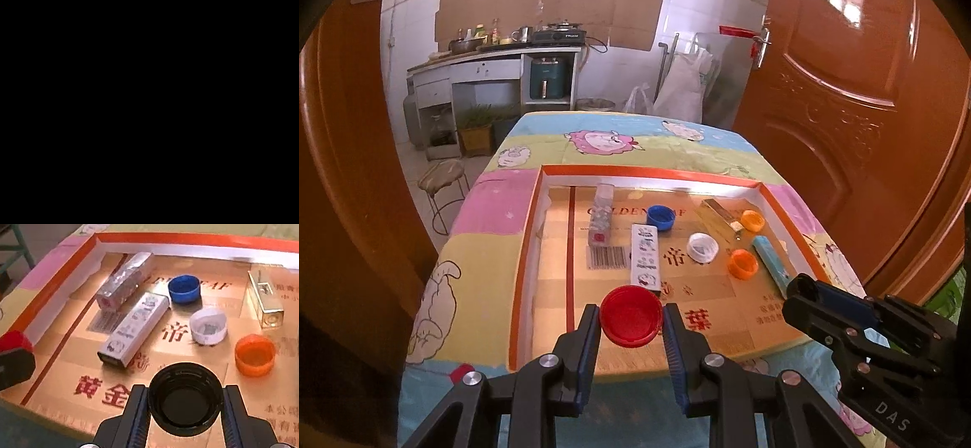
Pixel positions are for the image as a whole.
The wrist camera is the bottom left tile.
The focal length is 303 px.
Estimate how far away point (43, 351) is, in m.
0.26
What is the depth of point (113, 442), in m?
0.08
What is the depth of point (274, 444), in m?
0.08
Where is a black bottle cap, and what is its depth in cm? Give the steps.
Pixel: (186, 405)
Opposite edges: (185, 362), (185, 437)
Apparent span = 437 - 362 = 75 px
True span ≈ 3.1 cm
Depth = focal length × true span / apparent span = 303 × 3.1 / 75 = 12.5 cm
